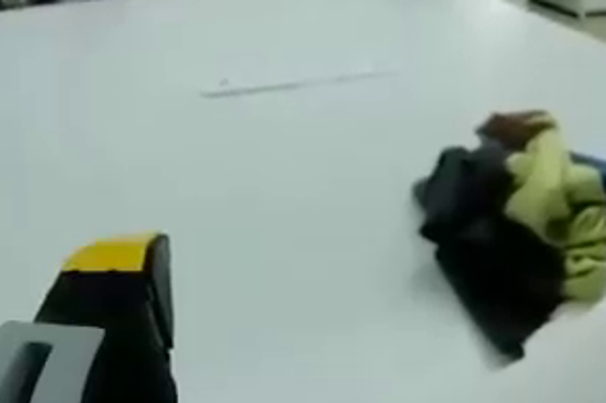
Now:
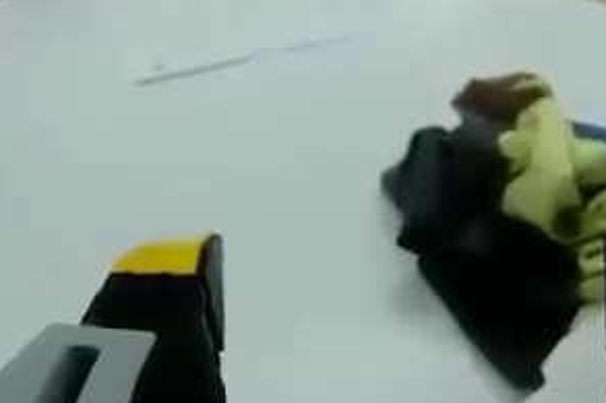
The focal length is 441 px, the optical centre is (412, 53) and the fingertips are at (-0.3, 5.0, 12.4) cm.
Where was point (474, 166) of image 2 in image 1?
[485, 179]
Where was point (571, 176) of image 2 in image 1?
[561, 192]
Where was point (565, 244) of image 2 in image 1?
[556, 247]
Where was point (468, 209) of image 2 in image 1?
[478, 214]
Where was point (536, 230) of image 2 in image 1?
[532, 233]
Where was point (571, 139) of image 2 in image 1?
[566, 163]
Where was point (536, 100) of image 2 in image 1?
[542, 131]
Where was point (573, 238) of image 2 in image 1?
[562, 243]
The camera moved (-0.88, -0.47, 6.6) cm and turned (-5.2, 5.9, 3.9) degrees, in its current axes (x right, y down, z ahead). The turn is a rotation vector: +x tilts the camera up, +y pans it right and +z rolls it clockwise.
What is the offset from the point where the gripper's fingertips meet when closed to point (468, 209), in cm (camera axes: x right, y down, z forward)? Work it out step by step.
Same point in image 1: (478, 214)
Lens distortion: small
Without the rotation = (478, 214) rotated by (5.2, -5.9, -3.9) degrees = (440, 165)
Disparity in y = 165 - 209 = -44 px
Pixels from centre = 165 - 53 = 112 px
Depth = (focal length · move down - pixels from centre · move ahead) / disparity = (441 · (-0.47) - 112 · 6.6) / (-44) = (-207.27 - 739.2) / (-44) = -946.47 / (-44) = 21.5 cm
Right of the camera ≈ 2.9 cm
Down from the camera ≈ 8.0 cm
Offset = (right, down, depth) - fingertips = (2.9, 8.0, 21.5) - (-0.3, 5.0, 12.4) = (3.2, 3.0, 9.1) cm
Between the fingers? no
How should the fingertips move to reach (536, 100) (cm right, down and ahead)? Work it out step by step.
Same point in image 1: (542, 131)
Lens distortion: too large to triangulate
Depth ≈ 27.5 cm
Right of the camera ≈ 8.0 cm
Down from the camera ≈ 3.0 cm
Offset = (right, down, depth) - fingertips = (8.0, 3.0, 27.5) - (-0.3, 5.0, 12.4) = (8.3, -2.0, 15.1) cm
Between the fingers? no
